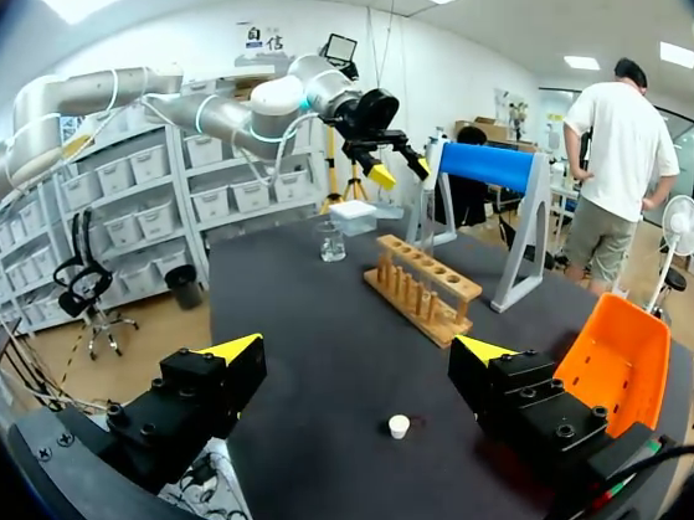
(1) Give me the depth of the stopper at x=400, y=426.
Solution: around 23.4 centimeters
(2) How far back from the spot at pixel x=565, y=288 is the spot at pixel x=297, y=170 along the optical axis?
Solution: around 160.2 centimeters
(3) Estimate the camera's range to the spot at pixel x=327, y=240.
Solution: around 60.1 centimeters
(4) How far back from the lens is the spot at pixel x=515, y=124?
Solution: around 366.1 centimeters
